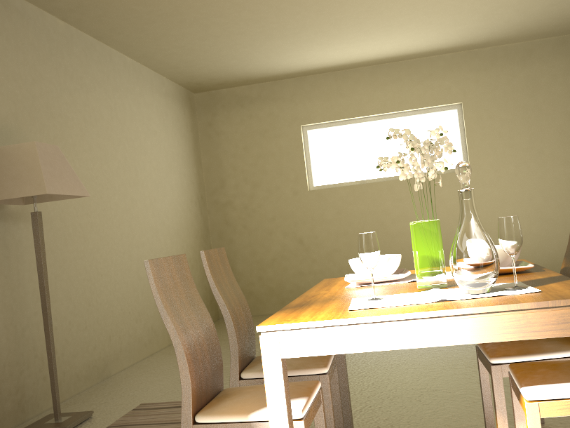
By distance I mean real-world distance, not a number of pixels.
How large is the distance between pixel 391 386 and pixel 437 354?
2.88 feet

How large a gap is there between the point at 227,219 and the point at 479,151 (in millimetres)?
3304

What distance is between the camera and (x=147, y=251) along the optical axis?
6.30 metres

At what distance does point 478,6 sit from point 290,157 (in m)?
3.01

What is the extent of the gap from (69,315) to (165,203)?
2.30 metres

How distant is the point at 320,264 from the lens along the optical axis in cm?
792

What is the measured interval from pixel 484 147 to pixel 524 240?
122 centimetres

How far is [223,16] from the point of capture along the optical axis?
5.50 m

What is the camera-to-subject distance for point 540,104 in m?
7.37

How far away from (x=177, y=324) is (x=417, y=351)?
310cm

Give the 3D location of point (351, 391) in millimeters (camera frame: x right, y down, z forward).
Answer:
(424, 1127, 3941)

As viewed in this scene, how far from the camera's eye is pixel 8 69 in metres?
4.44

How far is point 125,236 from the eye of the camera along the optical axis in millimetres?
5861

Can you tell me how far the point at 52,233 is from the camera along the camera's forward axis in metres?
4.72

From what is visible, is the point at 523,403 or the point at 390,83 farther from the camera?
the point at 390,83

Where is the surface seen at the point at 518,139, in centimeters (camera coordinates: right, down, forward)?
(282, -90, 742)

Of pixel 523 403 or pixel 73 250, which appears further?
pixel 73 250

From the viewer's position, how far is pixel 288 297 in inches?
315

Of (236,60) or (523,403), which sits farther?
(236,60)

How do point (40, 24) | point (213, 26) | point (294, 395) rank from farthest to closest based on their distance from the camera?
1. point (213, 26)
2. point (40, 24)
3. point (294, 395)

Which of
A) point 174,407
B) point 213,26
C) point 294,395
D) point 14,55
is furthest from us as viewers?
point 213,26

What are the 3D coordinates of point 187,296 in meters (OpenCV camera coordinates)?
(-0.37, 0.31, 2.38)

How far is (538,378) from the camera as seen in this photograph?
6.68ft
